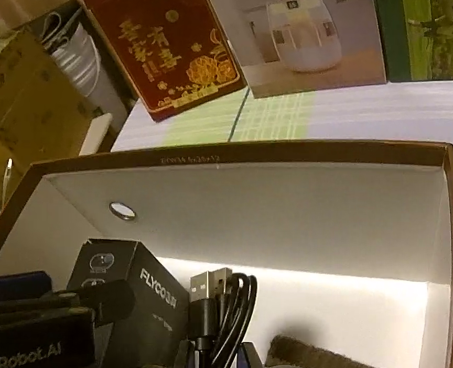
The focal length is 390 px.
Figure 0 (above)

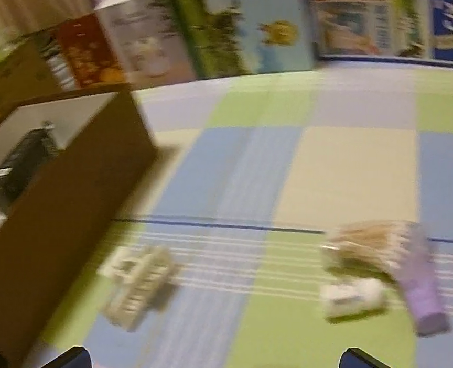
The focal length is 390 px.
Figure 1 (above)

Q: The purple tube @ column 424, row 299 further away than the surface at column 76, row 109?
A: No.
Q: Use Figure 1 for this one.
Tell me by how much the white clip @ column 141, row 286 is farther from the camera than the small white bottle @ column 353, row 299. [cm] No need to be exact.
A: Roughly 6 cm.
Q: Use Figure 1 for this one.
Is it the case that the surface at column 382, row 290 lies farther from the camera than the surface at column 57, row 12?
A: No.
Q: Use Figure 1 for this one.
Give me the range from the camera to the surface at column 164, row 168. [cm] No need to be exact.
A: It's roughly 51 cm from the lens.
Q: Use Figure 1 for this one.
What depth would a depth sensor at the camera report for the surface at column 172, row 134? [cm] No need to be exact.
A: Maybe 57 cm.
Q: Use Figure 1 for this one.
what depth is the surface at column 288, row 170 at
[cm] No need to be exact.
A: Looks like 45 cm.
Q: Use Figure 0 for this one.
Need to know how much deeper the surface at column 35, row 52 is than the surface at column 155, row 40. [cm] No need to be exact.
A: My estimate is 67 cm.
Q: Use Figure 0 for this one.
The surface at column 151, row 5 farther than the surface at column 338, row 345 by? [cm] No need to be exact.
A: The gap is 12 cm.
